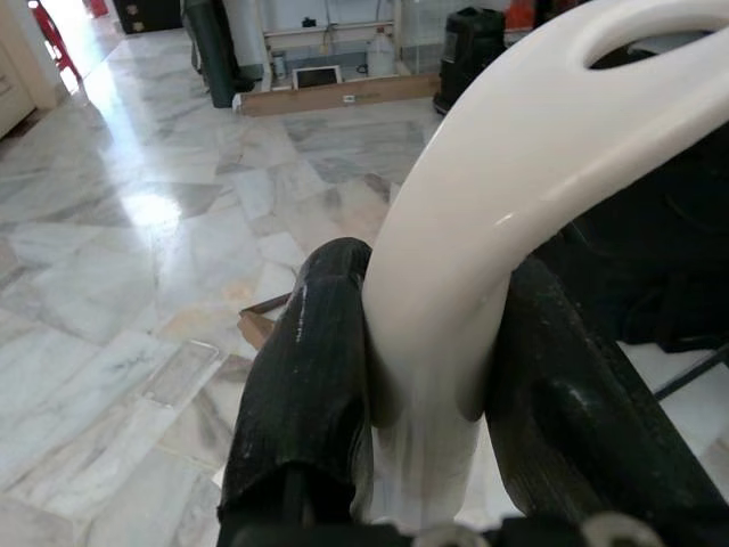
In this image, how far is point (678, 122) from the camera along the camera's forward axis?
80 mm

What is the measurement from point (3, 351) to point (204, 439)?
636 mm

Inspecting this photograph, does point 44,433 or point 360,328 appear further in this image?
point 44,433

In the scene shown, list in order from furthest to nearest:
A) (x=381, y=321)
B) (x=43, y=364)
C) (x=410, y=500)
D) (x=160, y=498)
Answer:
(x=43, y=364), (x=160, y=498), (x=410, y=500), (x=381, y=321)

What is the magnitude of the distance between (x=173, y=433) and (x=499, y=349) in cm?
102.1

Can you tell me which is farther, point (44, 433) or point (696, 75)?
point (44, 433)

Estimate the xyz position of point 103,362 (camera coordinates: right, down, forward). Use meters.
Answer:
(-0.627, 0.233, 1.100)

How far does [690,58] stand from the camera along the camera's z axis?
80mm

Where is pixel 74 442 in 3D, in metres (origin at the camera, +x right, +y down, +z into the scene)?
(-0.595, 0.363, 0.942)

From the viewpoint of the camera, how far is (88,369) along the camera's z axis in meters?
1.09

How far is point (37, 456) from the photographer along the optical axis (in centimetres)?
92.6

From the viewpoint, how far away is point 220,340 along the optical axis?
113.3 centimetres

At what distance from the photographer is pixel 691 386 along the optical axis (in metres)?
0.96

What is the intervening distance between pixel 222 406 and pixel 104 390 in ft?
0.95

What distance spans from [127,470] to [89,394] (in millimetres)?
236

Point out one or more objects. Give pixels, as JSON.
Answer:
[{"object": "dustpan handle", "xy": [501, 229]}]

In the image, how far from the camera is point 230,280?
1.31 m

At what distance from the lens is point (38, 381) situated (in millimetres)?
1071
